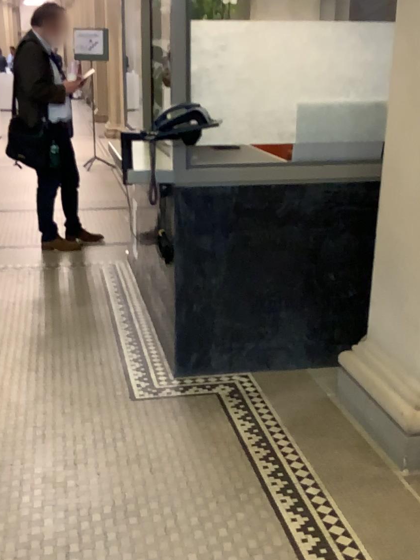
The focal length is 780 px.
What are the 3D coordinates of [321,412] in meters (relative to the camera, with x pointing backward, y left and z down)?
(-3.39, -0.49, 0.58)

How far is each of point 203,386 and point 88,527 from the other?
124cm

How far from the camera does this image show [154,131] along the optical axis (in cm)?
326

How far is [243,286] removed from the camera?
370 centimetres

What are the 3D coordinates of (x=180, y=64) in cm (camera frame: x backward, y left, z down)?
(-345, 13, -92)

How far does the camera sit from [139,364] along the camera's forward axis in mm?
3857

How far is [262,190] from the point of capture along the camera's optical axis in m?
3.59

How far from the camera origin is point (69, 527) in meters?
2.50

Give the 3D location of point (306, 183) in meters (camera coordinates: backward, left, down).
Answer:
(-3.63, -0.44, -0.44)

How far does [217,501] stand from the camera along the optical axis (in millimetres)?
2674

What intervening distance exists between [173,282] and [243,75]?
0.96 meters

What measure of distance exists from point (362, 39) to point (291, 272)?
1.07 meters

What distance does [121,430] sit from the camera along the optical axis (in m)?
3.19

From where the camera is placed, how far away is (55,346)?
412cm

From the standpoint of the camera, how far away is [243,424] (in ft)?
10.8

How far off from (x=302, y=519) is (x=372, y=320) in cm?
107
